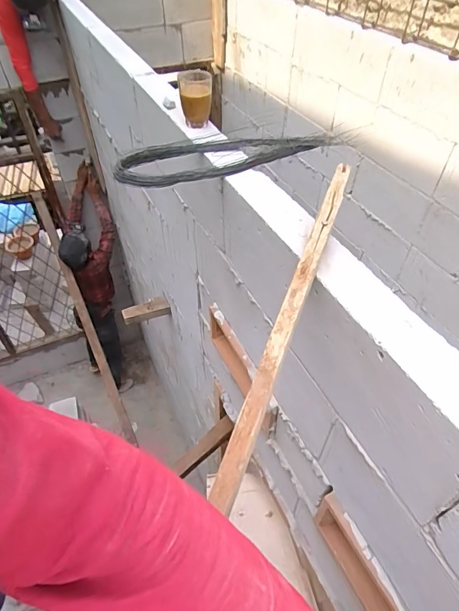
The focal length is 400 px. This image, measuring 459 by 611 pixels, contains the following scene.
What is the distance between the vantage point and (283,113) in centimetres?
215.1

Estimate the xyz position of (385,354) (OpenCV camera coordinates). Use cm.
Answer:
(18.3, 5.7, 46.5)

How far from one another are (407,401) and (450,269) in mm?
1154

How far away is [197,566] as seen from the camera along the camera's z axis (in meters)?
0.23

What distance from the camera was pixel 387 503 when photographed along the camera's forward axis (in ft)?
2.17

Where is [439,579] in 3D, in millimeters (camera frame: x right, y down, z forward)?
(314, 411, 595)

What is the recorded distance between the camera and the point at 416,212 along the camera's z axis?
4.821 ft

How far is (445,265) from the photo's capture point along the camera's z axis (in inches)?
56.43

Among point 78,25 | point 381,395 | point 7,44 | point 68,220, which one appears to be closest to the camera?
point 381,395

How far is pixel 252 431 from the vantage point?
0.41m

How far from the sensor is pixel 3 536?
0.18 metres

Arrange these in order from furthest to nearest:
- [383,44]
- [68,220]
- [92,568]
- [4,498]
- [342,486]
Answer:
[68,220] → [383,44] → [342,486] → [92,568] → [4,498]

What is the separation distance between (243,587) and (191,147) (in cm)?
74.2

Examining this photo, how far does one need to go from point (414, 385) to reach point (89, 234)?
2620mm

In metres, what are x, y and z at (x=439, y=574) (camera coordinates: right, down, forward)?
(0.315, 0.403, 0.596)

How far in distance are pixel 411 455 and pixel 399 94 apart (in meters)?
1.35

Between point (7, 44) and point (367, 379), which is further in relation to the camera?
point (7, 44)

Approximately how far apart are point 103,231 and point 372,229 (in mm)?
1770

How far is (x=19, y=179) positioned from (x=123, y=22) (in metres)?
1.12

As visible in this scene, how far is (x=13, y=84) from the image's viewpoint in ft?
6.88

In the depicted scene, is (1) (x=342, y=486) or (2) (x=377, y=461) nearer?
(2) (x=377, y=461)

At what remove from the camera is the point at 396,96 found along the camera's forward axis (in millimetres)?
1408

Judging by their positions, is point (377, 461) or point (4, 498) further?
point (377, 461)
